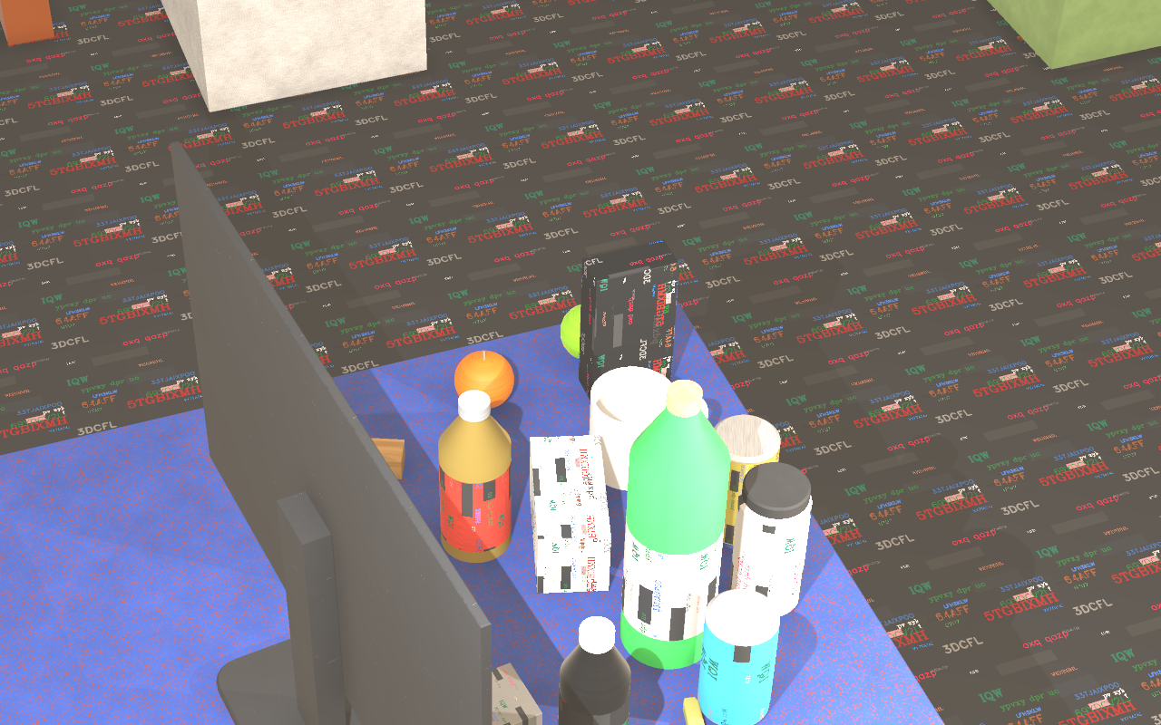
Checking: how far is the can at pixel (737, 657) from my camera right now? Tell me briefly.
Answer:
Estimated at 1.91 metres.
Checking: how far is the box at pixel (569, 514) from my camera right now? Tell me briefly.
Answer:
Estimated at 2.07 metres.
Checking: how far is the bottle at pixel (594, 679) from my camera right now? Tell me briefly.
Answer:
Estimated at 1.83 metres.
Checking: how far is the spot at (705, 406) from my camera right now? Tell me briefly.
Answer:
Estimated at 2.20 metres.
